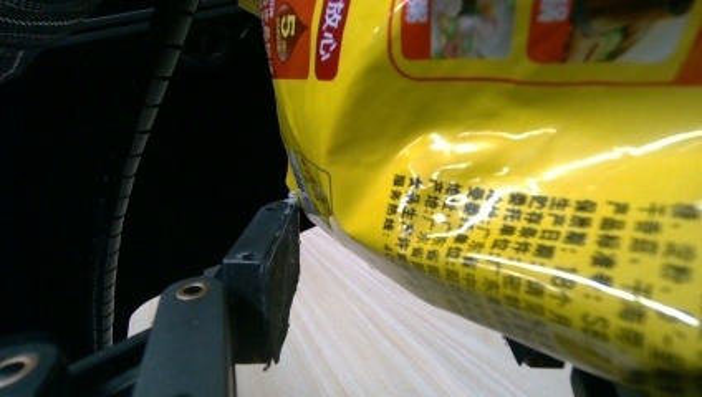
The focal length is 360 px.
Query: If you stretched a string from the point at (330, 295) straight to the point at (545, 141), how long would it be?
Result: ~28.4 cm
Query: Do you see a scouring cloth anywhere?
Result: no
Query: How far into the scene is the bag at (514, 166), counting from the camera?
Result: ~6.4 cm
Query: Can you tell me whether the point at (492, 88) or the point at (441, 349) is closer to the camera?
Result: the point at (492, 88)
